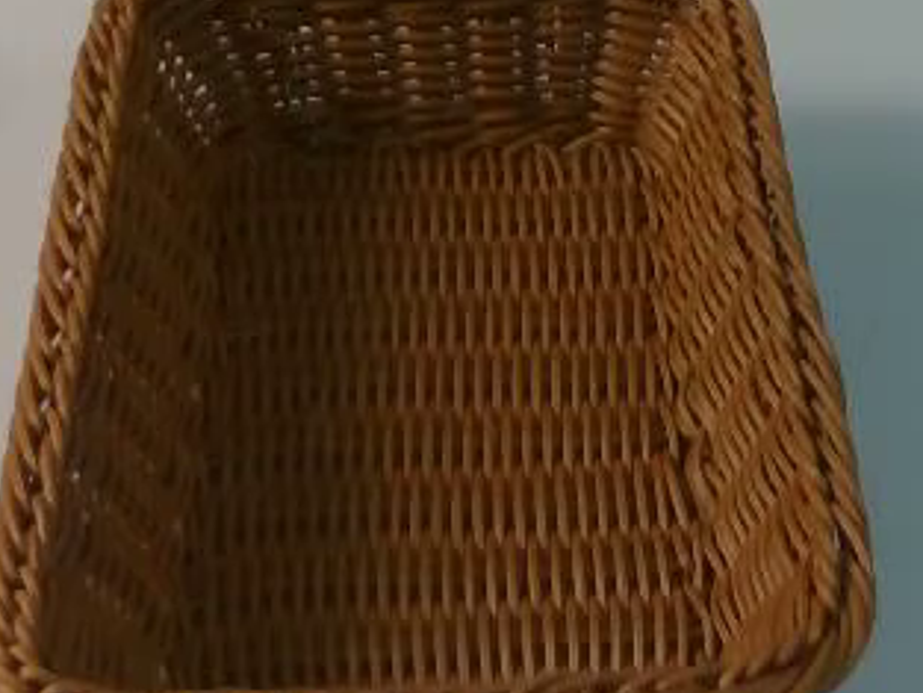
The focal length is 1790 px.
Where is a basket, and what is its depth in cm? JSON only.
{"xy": [432, 455], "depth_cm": 50.2}
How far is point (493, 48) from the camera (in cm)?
56.7
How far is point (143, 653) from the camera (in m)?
0.439
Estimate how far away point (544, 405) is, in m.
0.517
